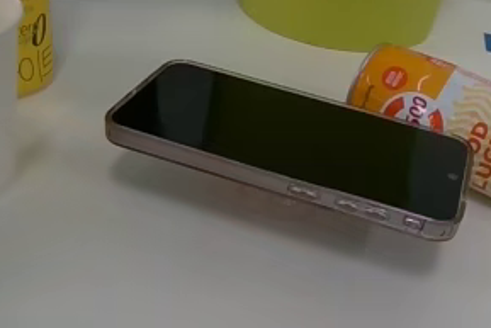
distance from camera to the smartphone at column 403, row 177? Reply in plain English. Roughly 29.1 centimeters from the viewpoint.
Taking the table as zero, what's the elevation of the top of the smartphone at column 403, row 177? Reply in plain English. Its top is 4.0 centimeters up.
